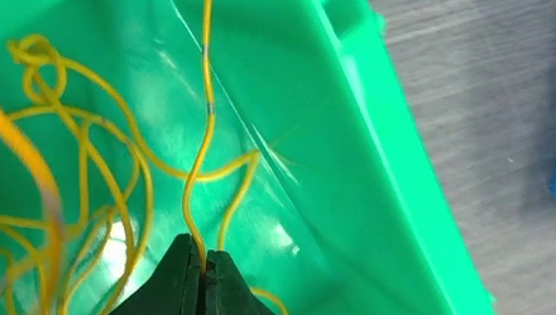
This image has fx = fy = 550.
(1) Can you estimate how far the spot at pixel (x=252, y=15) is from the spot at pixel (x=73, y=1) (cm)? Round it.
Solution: Around 5 centimeters, point to point.
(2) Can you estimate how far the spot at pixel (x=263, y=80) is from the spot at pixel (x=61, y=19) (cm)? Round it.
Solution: Around 6 centimeters, point to point.
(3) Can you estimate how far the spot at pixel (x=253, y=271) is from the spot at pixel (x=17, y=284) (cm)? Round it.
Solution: Around 8 centimeters, point to point.
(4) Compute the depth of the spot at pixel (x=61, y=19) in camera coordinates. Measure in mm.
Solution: Maybe 141 millimeters.
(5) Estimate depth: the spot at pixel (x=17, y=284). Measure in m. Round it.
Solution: It's 0.15 meters away.
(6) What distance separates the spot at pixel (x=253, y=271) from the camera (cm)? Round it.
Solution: The camera is 19 centimeters from the spot at pixel (x=253, y=271).
